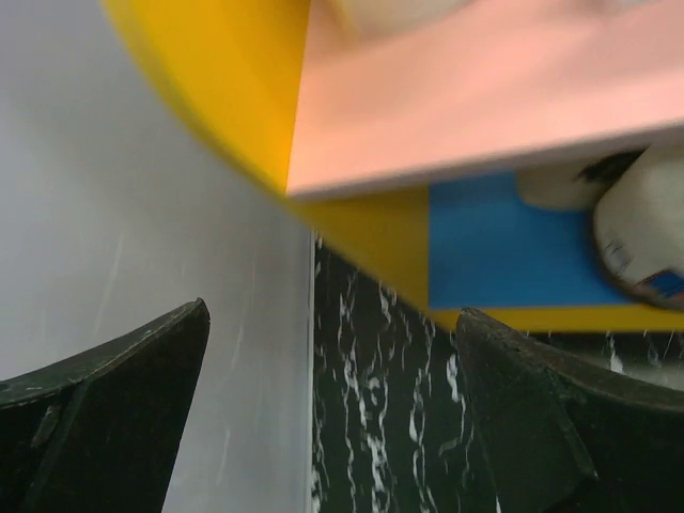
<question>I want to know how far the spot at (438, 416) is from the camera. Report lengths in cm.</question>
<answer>52.4</answer>
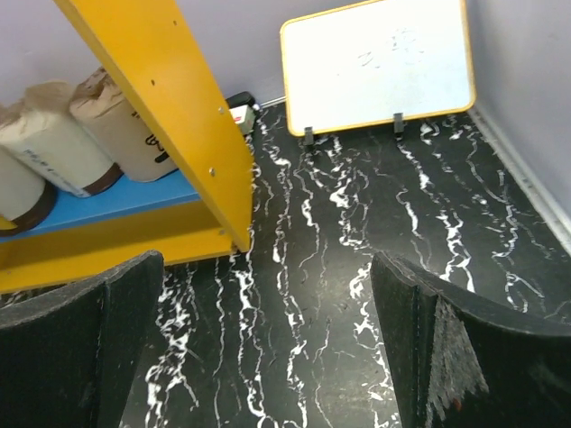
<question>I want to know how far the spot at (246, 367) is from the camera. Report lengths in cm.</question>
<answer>42.9</answer>
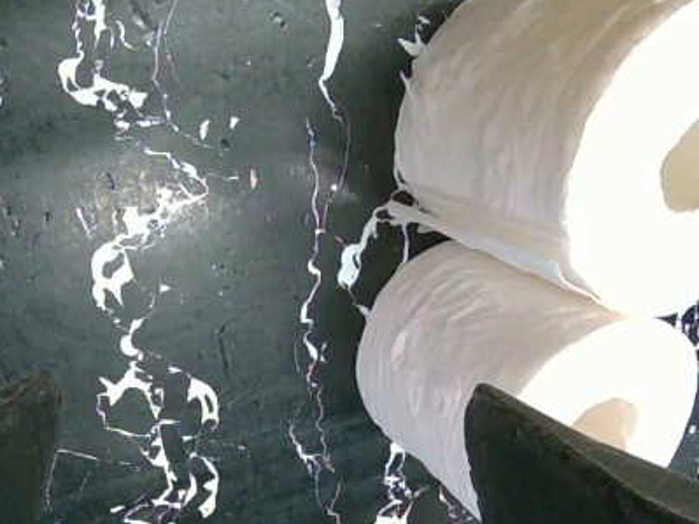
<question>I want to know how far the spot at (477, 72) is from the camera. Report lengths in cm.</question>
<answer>26.1</answer>
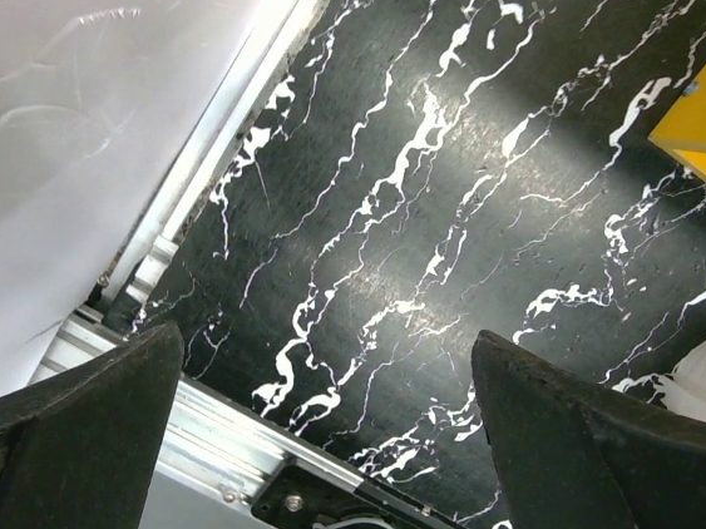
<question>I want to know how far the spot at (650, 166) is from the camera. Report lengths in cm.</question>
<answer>34.7</answer>
